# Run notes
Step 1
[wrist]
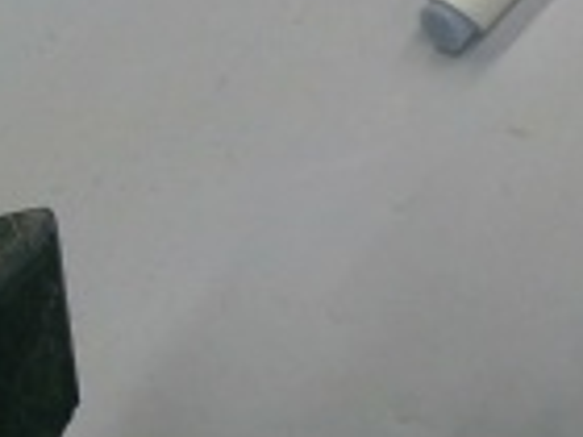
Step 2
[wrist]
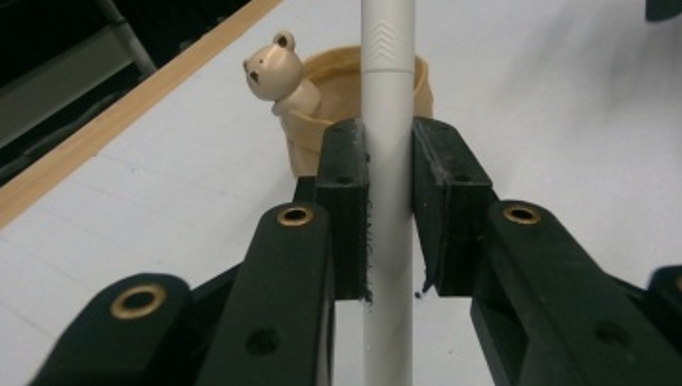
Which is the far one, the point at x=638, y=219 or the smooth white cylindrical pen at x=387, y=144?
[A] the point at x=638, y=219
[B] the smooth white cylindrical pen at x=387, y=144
[A]

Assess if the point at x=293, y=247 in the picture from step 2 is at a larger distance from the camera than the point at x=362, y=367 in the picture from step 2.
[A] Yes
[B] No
[B]

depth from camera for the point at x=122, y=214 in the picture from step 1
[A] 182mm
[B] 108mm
[A]

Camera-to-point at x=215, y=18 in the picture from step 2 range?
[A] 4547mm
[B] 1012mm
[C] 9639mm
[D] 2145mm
[D]

